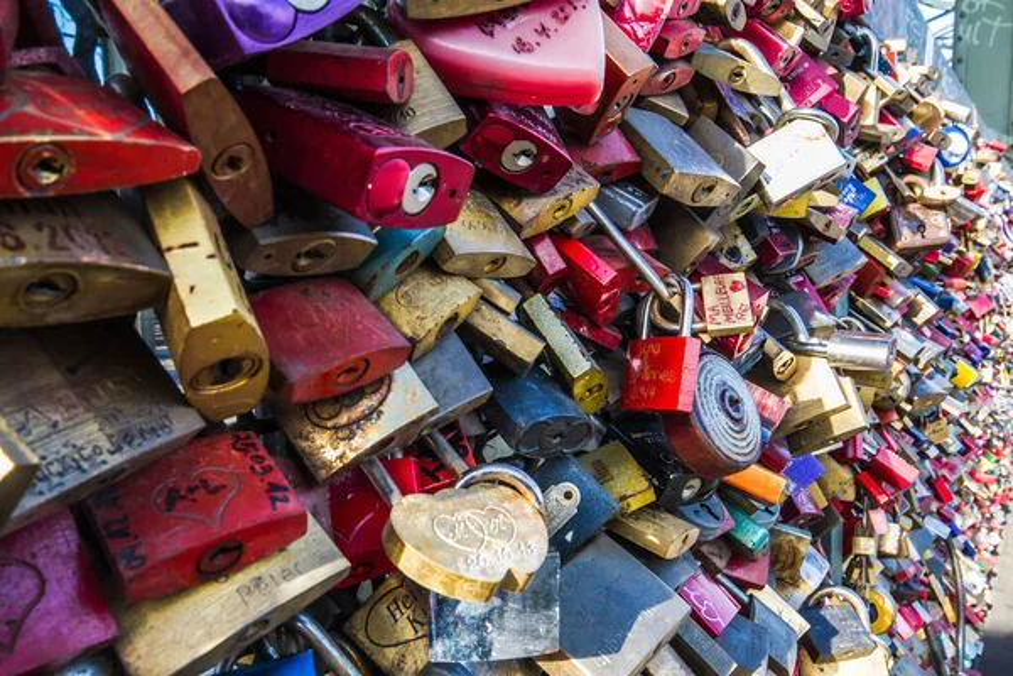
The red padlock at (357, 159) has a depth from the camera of 8.8 inches.
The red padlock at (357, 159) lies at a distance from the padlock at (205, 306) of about 1.8 inches.
